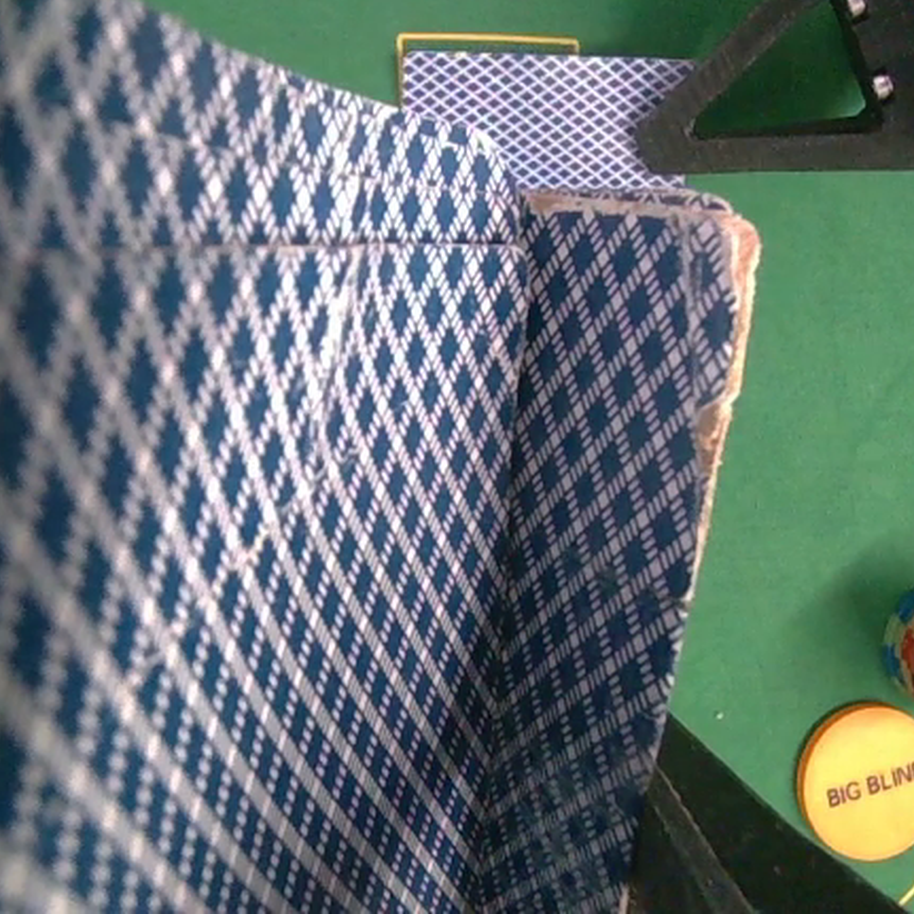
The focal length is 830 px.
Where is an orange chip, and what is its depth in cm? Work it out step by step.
Pixel: (870, 766)
Endpoints: (870, 705), (870, 859)
Span in pixels = 859 - 705 = 154 px
Actual span ≈ 5.0 cm
Distance = focal length × actual span / span in pixels = 830 × 5.0 / 154 = 26.9 cm
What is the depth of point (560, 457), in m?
0.07
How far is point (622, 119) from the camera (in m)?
0.25
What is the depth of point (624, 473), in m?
0.07
